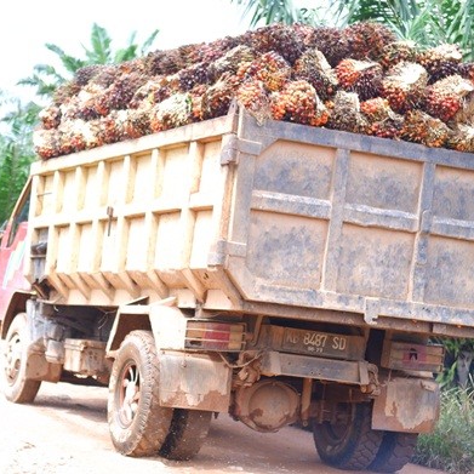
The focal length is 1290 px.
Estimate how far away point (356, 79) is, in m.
8.758
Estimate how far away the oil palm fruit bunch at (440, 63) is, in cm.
917.2
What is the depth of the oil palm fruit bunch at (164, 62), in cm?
1025.0
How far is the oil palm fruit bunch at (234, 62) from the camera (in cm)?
884.4
